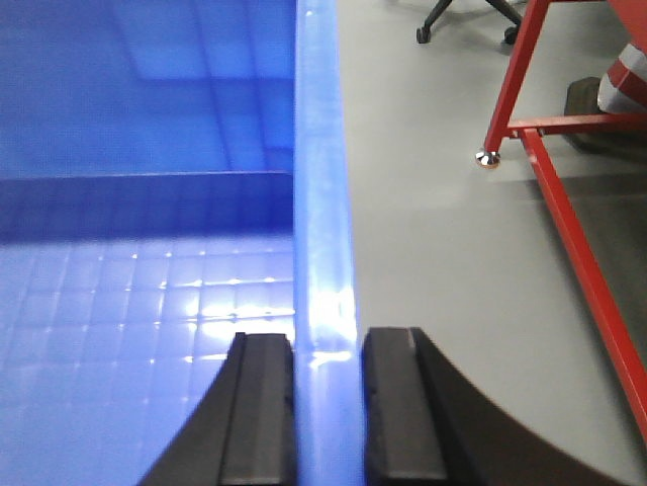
The spot at (452, 86) — depth?
Approx. 1.9 metres.
Need depth of the spot at (242, 255) from the camera.
Approx. 0.3 metres.
Tell me the distance between the camera and the spot at (500, 302).
Approx. 1.3 metres.
What's the depth to the spot at (604, 358)?
Approx. 1.2 metres.
Which is farther from the spot the photo was taken from, the spot at (429, 51) or the spot at (214, 140)?
The spot at (429, 51).
Quick one: depth of the spot at (235, 179)?
Approx. 0.3 metres.
